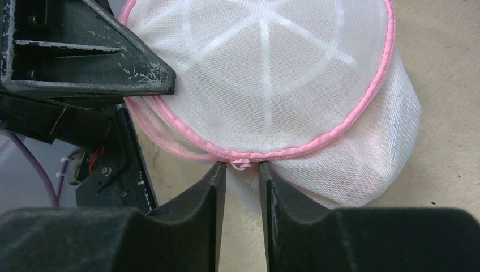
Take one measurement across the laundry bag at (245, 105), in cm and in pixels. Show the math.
Real size ≈ 17.7 cm
Opposite edges: (127, 105), (419, 105)
Size in pixels = 419 - 127 = 292 px
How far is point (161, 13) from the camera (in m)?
0.14
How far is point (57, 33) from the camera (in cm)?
13.5
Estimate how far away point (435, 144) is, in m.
0.18
